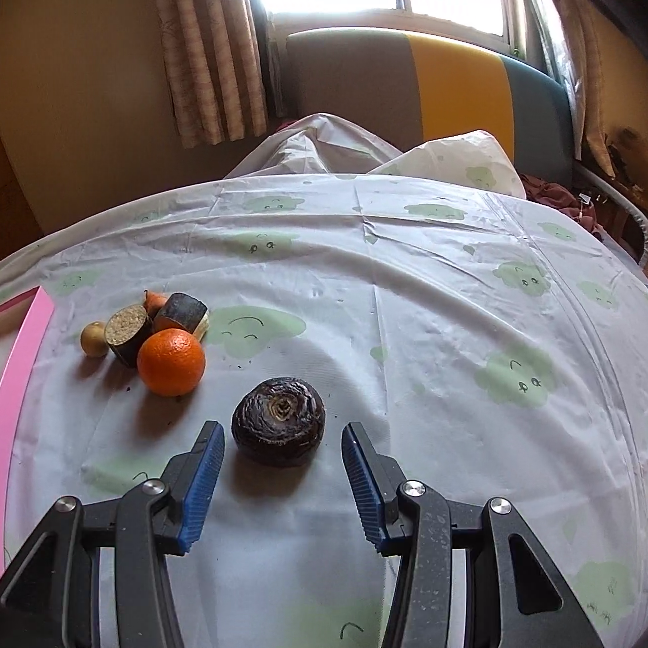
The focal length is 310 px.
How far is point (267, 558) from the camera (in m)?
0.108
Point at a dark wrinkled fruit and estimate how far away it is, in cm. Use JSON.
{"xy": [279, 419], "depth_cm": 13.2}
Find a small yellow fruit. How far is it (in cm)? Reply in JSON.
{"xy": [91, 340], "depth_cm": 19.2}
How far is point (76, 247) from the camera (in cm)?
33.0
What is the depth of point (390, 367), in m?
0.166
